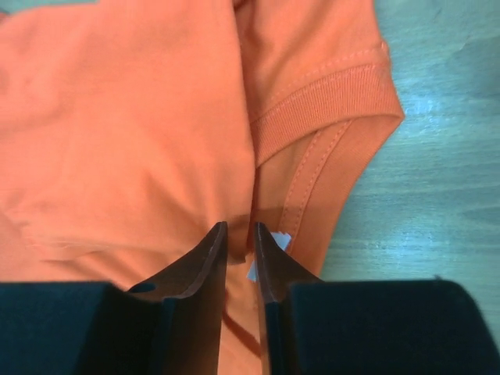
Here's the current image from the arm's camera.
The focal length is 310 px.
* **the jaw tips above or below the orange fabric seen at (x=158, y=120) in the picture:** below
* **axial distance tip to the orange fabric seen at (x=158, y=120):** 52 mm
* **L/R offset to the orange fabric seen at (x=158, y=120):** 43 mm to the left
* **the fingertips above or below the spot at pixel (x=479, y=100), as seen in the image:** below
